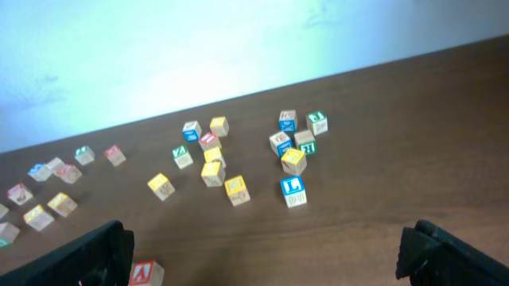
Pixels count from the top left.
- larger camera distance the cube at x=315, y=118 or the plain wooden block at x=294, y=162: cube
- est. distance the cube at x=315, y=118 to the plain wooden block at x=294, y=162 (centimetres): 11.9
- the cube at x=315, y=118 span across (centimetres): 3.9
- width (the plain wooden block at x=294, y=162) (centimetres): 4.0
